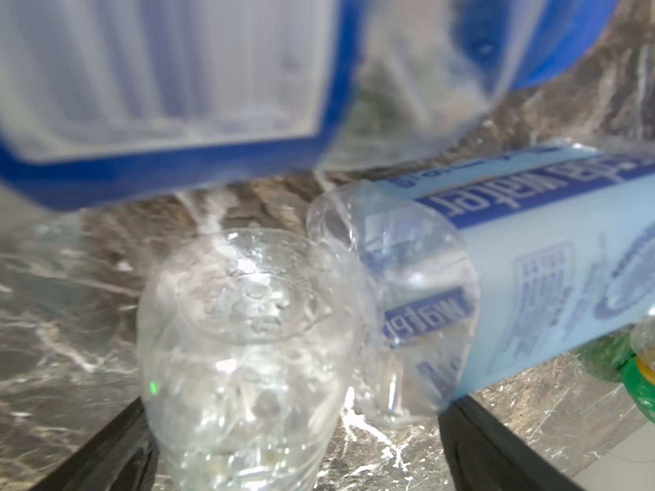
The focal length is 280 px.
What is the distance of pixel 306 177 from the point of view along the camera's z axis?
9.4cm

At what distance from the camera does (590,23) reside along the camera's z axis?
6.4cm

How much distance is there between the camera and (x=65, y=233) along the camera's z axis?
7.2 centimetres

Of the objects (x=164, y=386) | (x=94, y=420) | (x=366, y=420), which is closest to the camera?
(x=164, y=386)

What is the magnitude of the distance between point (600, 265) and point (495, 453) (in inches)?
2.11

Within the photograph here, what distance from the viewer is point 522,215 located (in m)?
0.075

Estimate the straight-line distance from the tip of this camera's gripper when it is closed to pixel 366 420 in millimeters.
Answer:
111

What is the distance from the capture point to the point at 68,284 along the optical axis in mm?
78

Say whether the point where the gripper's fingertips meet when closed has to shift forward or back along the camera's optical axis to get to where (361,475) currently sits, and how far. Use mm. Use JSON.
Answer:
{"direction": "forward", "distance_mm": 124}

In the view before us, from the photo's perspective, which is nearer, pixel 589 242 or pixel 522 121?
pixel 589 242

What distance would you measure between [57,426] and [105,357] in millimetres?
38

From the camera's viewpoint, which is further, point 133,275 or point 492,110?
point 492,110

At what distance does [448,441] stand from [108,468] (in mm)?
97

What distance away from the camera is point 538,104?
0.119 m

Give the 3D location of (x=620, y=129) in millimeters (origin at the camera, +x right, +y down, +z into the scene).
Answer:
(138, -52, 146)

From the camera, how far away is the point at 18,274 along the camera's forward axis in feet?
0.235

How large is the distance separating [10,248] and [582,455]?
704 mm

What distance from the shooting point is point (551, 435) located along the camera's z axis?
0.358 metres

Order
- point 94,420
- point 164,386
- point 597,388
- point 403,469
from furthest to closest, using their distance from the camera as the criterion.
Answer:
point 597,388 → point 403,469 → point 94,420 → point 164,386

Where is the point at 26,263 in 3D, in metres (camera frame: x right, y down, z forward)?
(-0.088, 0.005, 0.071)

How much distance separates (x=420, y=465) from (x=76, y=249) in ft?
0.973

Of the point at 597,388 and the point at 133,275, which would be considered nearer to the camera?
the point at 133,275

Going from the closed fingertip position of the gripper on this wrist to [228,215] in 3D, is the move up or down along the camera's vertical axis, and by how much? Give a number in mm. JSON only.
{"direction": "up", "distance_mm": 60}

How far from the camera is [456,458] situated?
0.088 metres

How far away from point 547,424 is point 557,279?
36.3 centimetres

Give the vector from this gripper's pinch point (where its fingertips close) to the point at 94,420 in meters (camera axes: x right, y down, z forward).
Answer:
(-0.086, 0.016, 0.010)

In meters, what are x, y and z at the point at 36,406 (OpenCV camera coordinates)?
(-0.108, 0.056, 0.091)
